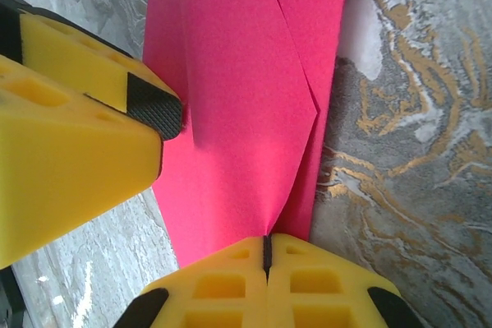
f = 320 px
fingertip plane to the paper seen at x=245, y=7 (cm): 2.5
Wrist image vertical direction from the gripper's centerline for the paper: up
the paper sideways correction (cm): 0.6 to the left
